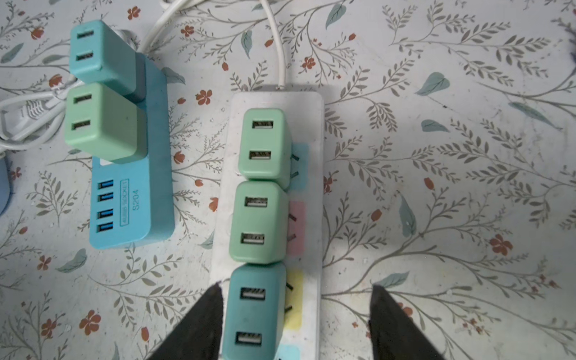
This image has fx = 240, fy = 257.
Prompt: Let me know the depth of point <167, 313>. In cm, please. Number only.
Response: 20.4

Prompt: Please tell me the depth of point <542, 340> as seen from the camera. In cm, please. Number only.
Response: 16.8

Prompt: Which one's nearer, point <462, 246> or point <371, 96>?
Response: point <462, 246>

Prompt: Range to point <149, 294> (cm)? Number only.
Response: 20.8

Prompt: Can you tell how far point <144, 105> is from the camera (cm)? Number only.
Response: 20.6

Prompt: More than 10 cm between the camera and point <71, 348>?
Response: yes

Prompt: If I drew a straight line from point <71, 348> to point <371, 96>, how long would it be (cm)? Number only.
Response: 31.7

